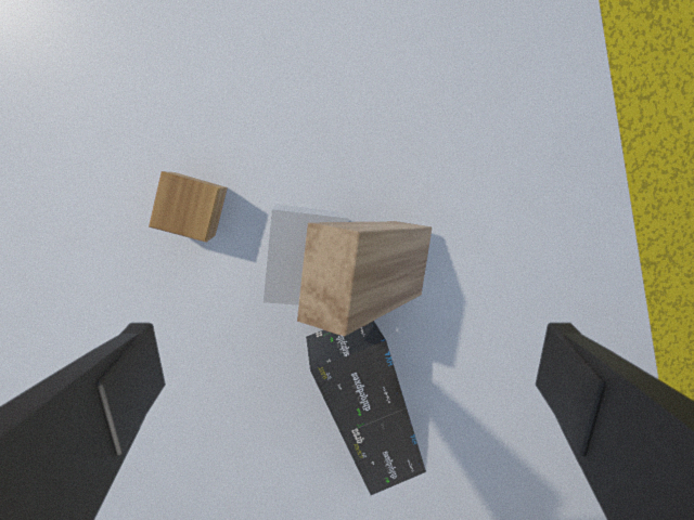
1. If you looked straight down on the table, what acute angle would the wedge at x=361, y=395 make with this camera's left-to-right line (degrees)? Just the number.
70
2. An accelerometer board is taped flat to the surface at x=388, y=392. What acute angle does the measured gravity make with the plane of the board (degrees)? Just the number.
69
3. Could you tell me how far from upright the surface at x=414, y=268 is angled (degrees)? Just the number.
37
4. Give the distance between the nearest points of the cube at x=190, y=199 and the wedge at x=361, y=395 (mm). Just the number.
84
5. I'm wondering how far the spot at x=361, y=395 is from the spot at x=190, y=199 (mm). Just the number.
143
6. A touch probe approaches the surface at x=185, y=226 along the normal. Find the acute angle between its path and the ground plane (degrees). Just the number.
90
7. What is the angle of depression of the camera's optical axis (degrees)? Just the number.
77
